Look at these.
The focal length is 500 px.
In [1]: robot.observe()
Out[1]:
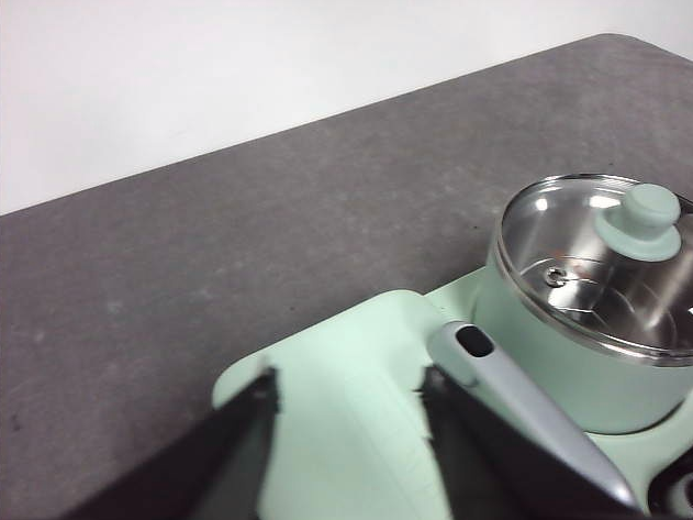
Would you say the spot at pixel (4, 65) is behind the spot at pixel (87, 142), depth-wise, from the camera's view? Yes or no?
no
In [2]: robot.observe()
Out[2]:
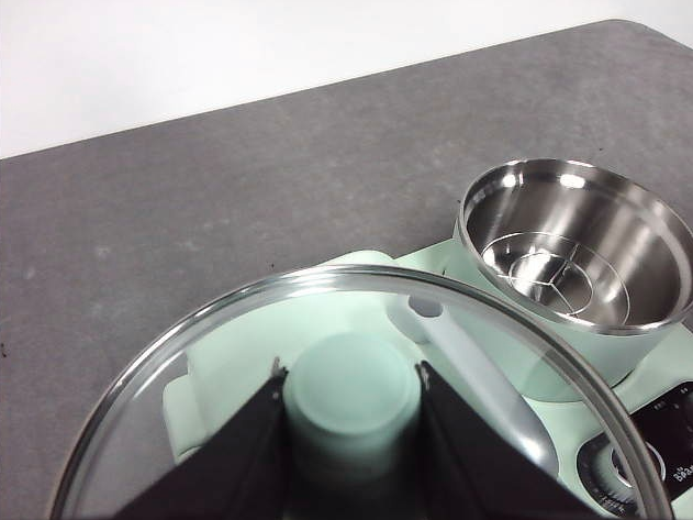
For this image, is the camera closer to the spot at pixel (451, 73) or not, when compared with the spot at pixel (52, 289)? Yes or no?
no
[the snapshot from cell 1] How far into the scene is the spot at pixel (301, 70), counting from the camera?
25.7 inches
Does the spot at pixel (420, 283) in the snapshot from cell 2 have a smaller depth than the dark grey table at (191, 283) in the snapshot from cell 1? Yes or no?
yes
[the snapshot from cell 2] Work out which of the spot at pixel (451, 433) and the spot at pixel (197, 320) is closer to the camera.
the spot at pixel (451, 433)
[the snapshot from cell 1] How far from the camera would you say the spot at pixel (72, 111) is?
21.4 inches
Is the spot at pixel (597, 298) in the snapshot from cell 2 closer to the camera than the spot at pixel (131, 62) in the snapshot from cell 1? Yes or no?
yes
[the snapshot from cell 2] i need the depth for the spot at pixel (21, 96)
21.9 inches
